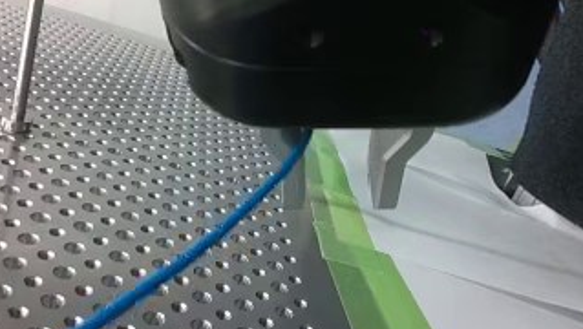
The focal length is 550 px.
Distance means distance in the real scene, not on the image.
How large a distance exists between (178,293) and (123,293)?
0.025 meters

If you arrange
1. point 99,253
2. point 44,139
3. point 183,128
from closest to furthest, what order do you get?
point 99,253, point 44,139, point 183,128

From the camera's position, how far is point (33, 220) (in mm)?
269

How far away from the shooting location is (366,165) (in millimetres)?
526

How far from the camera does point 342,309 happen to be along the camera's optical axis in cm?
28.2

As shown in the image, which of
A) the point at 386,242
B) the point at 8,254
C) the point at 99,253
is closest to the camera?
the point at 8,254

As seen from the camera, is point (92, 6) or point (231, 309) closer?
point (231, 309)

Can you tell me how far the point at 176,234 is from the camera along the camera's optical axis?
296mm

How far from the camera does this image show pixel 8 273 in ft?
0.745

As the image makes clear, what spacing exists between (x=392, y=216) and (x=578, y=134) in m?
0.354

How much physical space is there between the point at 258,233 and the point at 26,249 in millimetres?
128

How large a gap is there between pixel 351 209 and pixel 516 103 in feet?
2.236

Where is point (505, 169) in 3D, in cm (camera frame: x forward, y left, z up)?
(79.9, -30.8, -0.7)

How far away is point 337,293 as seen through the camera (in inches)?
11.61

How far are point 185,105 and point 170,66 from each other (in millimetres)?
130

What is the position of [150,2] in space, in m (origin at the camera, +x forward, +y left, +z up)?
(1.139, 0.285, 0.328)

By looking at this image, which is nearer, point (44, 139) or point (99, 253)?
point (99, 253)

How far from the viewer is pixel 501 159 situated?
0.805 meters

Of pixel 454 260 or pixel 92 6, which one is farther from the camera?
pixel 92 6

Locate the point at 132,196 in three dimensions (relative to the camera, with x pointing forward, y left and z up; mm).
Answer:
(320, 91, -18)

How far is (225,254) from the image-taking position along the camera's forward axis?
293 mm

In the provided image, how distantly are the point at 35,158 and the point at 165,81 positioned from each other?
246 mm

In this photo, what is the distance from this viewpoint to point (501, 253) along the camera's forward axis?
1.457 feet
